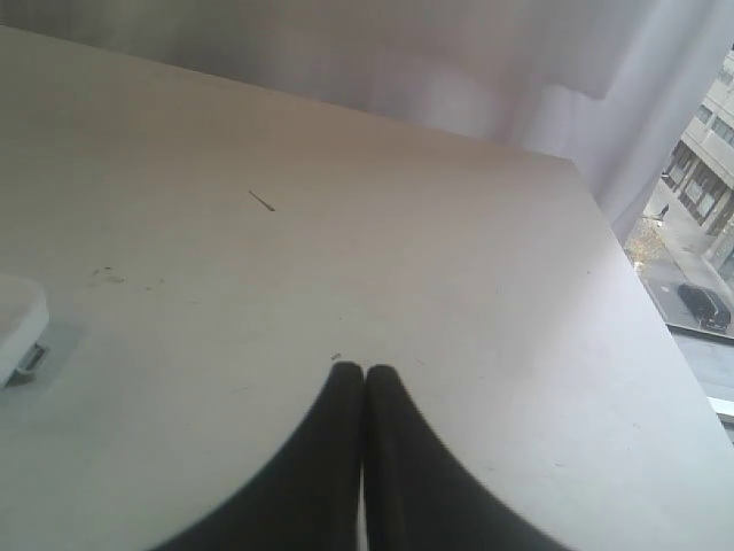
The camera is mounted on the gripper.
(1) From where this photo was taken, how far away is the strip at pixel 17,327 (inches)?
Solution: 11.1 in
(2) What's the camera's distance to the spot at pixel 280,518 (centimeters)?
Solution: 6.4 cm
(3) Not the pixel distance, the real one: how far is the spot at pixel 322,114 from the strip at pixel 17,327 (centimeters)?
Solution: 45.3 cm
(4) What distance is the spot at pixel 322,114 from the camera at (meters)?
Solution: 0.671 m
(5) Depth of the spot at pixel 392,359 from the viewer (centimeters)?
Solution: 35.4 cm
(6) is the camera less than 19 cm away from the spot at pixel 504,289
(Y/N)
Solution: N
